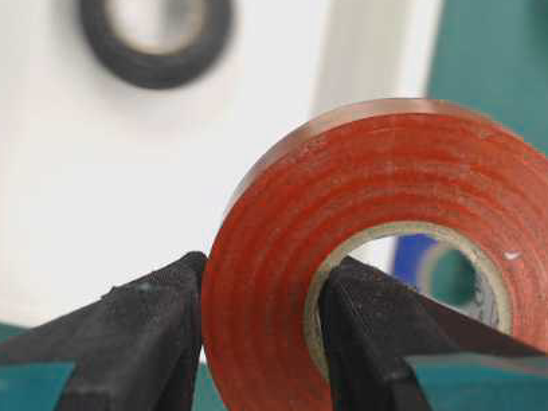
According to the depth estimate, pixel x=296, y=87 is 38.2 centimeters from the camera.
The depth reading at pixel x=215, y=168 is 38.6 centimeters.
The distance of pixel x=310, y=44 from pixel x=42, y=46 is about 11.9 centimeters.
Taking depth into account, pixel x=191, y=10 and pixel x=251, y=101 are 4.7 centimeters apart.
